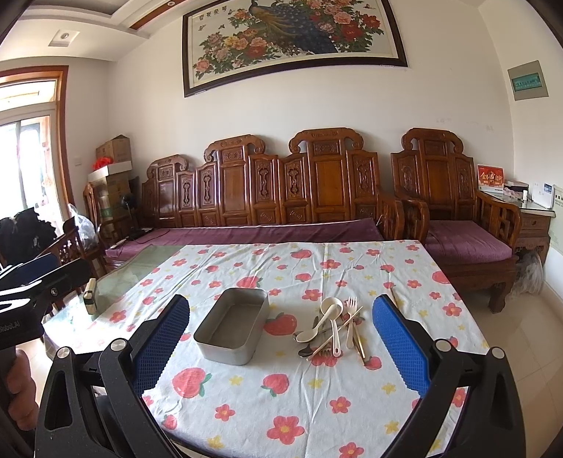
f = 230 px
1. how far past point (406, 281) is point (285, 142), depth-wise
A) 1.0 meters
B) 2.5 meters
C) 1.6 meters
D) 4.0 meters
A)
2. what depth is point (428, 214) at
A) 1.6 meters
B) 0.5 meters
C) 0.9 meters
C)
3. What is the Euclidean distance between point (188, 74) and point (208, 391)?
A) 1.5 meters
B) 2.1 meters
B)
